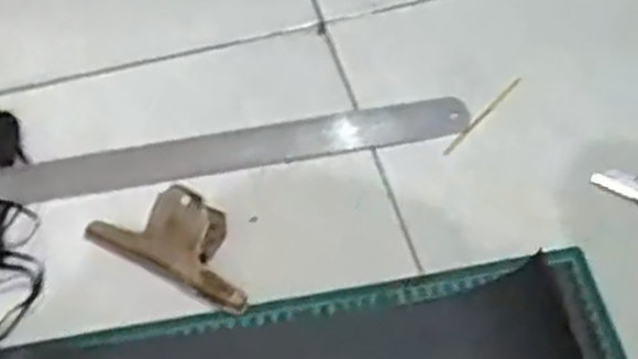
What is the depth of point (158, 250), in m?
0.592
